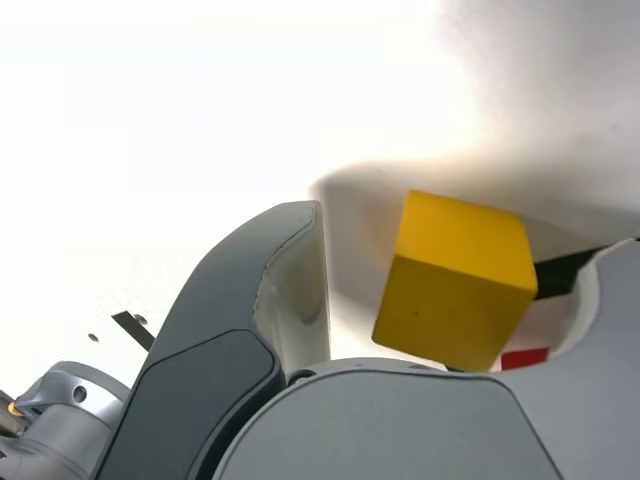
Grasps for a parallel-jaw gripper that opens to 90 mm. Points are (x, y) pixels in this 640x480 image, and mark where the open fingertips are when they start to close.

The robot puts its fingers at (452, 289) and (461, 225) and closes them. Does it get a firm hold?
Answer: No

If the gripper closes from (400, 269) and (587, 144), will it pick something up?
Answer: No

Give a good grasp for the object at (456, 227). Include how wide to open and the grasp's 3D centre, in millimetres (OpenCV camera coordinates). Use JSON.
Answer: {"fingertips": [[364, 239], [539, 281]], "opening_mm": 63, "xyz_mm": [48, 7, 143]}

